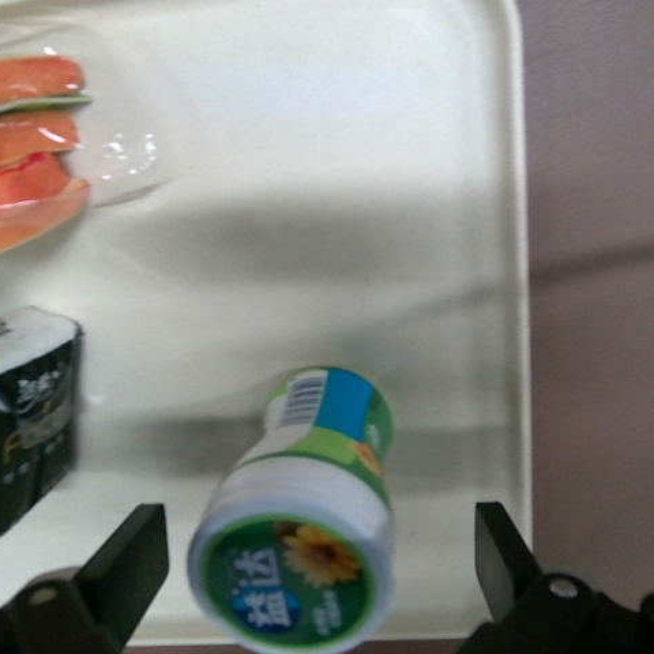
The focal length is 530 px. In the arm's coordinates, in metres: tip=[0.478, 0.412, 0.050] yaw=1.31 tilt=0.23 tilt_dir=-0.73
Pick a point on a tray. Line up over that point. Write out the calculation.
Tray: at (330, 217)
Going straight down, the gripper lands at: (325, 508)
Offset right in the picture: about -0.004 m
Offset up in the picture: about 0.079 m
Picture right, in the arm's axes = (cos(yaw), sin(yaw)) = (cos(1.31), sin(1.31)) = (0.258, 0.966)
Picture up, in the arm's axes = (-sin(yaw), cos(yaw)) = (-0.966, 0.258)
Move = offset right * picture right + offset up * picture up = -0.004 * (0.258, 0.966) + 0.079 * (-0.966, 0.258) = (-0.077, 0.017) m
New position = tip + move = (0.478, 0.412) + (-0.077, 0.017) = (0.401, 0.429) m
Length of the move = sqrt((-0.077)^2 + 0.017^2) = 0.079 m
Lined up to begin with (within 0.02 m)? 0.079 >= 0.02, so no
